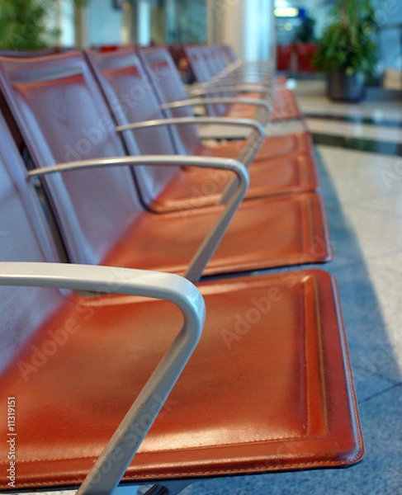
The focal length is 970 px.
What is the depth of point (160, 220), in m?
2.209
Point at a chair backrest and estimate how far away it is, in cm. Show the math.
Pixel: (132, 110)
Opposite edges: (112, 52), (162, 189)
Size in pixels = √((162 − 112)² + (189 − 52)²) = 146 px
Actual size ≈ 36.0 cm
Distance = focal length × actual size / size in pixels = 970 × 36.0 / 146 = 239.2 cm
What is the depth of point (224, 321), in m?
1.683
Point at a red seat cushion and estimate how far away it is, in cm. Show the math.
Pixel: (219, 180)
Opposite edges: (152, 201), (315, 172)
Size in pixels = √((315 − 152)² + (201 − 172)²) = 166 px
Actual size ≈ 42.5 cm
Distance = focal length × actual size / size in pixels = 970 × 42.5 / 166 = 248.3 cm
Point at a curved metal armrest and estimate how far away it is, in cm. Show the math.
Pixel: (177, 162)
Opposite edges: (31, 170), (234, 213)
Size in pixels = √((234 − 31)² + (213 − 170)²) = 208 px
Actual size ≈ 38.7 cm
Distance = focal length × actual size / size in pixels = 970 × 38.7 / 208 = 180.5 cm
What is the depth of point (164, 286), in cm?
131.4
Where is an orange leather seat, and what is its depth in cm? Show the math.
Pixel: (161, 143)
Opposite edges: (87, 54), (314, 189)
Size in pixels = √((314 − 87)² + (189 − 54)²) = 264 px
Actual size ≈ 67.2 cm
Distance = focal length × actual size / size in pixels = 970 × 67.2 / 264 = 246.9 cm
